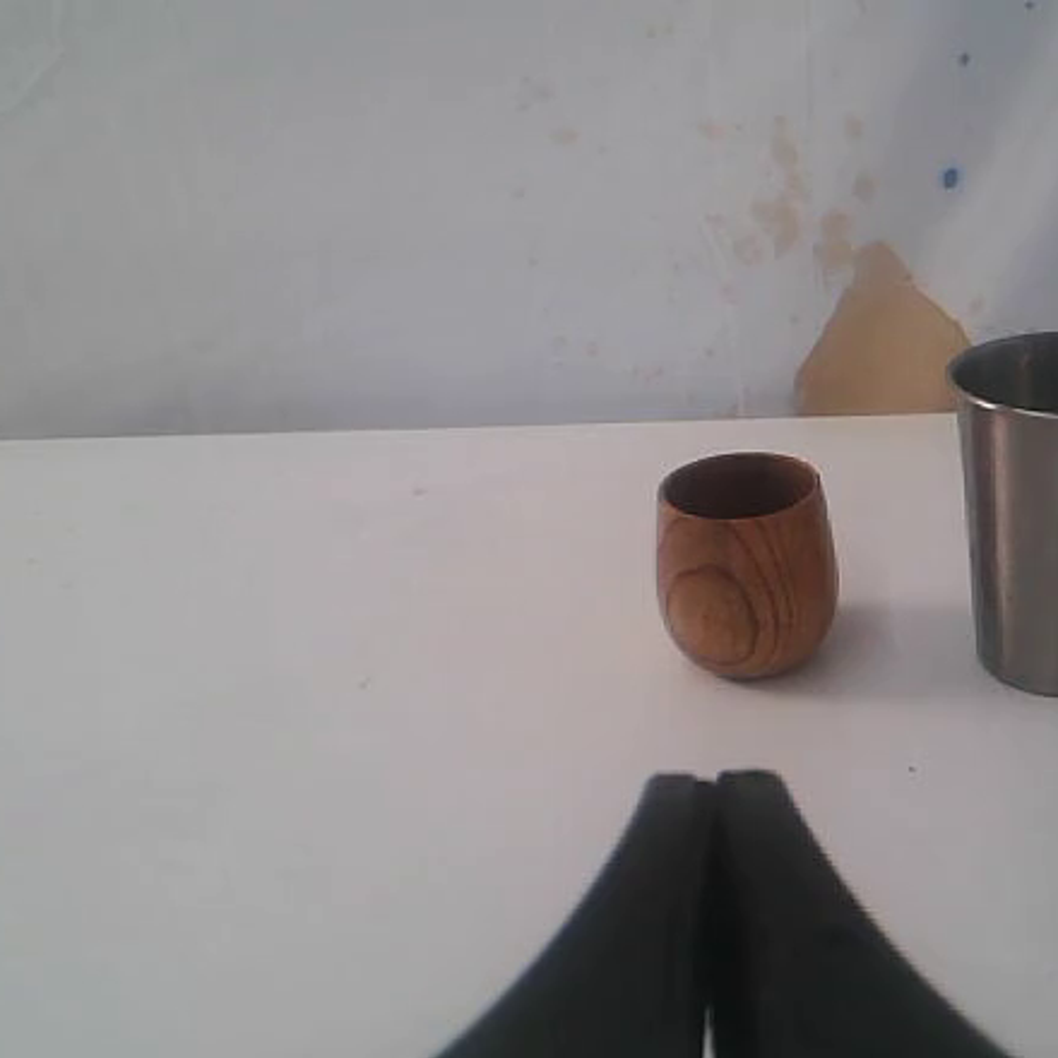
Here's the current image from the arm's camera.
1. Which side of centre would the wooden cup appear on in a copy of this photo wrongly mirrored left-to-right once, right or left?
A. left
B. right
A
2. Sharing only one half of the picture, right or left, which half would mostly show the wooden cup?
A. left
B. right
B
